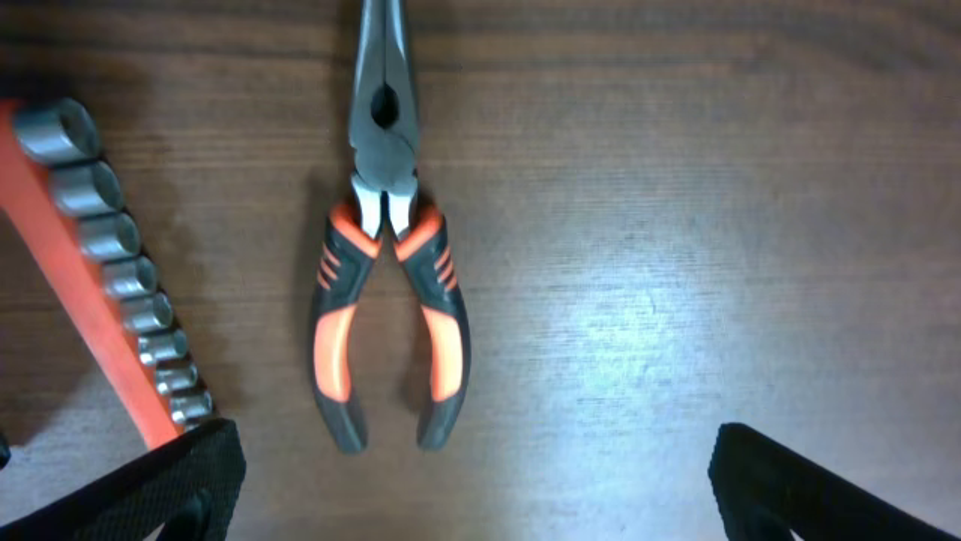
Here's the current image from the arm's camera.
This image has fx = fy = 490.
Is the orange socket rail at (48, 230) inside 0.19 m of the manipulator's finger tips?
Yes
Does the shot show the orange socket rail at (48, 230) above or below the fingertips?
Above
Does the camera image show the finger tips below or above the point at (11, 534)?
Above
